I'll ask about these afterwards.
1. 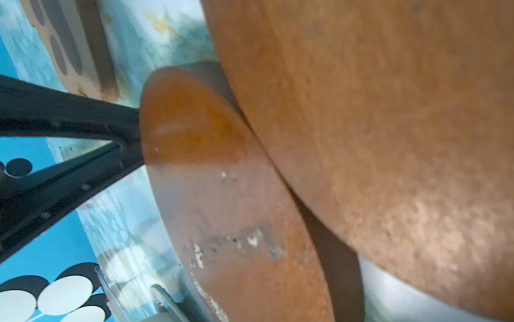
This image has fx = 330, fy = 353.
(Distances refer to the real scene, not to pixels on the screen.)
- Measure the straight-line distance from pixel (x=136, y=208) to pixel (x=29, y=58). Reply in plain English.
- Measured point to point, pixel (x=136, y=208) and pixel (x=29, y=58) are 20.7 cm apart.
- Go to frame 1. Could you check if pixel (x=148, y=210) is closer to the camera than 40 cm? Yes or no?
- Yes.
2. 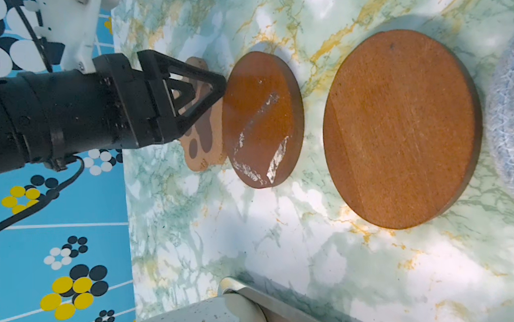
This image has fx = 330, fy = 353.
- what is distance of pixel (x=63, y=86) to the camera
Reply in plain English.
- Measured from the camera, pixel (x=63, y=86) is 29.5 cm away.
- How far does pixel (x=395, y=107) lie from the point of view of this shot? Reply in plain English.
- Measured from the camera, pixel (x=395, y=107) is 18.0 cm away.
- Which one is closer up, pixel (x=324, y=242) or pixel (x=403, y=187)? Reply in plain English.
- Looking at pixel (x=324, y=242) and pixel (x=403, y=187), what sits nearer the lens is pixel (x=403, y=187).
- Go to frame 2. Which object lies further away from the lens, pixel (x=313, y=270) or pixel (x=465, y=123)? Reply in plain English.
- Comparing pixel (x=313, y=270) with pixel (x=465, y=123), the object at greater depth is pixel (x=313, y=270).
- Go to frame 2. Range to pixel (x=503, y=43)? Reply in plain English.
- The z-distance from the camera to pixel (x=503, y=43) is 13.7 cm.
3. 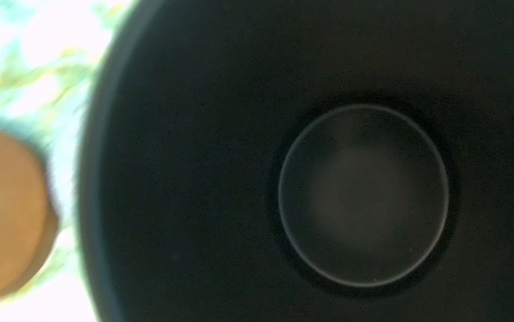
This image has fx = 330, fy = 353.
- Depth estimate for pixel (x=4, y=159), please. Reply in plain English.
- The z-distance from the camera to pixel (x=4, y=159) is 27.2 cm.
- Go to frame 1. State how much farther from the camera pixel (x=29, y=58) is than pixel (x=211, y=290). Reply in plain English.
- Relative to the camera, pixel (x=29, y=58) is deeper than pixel (x=211, y=290) by 24.5 cm.
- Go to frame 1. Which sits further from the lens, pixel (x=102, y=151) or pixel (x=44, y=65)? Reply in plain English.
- Of pixel (x=44, y=65) and pixel (x=102, y=151), the more distant from the viewpoint is pixel (x=44, y=65).
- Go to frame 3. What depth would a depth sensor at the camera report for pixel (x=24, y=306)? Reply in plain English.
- From where the picture was taken, pixel (x=24, y=306) is about 26.4 cm away.
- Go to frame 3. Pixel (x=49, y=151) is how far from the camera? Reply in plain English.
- From where the picture was taken, pixel (x=49, y=151) is about 27.8 cm away.
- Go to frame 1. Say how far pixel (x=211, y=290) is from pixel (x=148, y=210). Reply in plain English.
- distance from pixel (x=211, y=290) to pixel (x=148, y=210) is roughly 11.2 cm
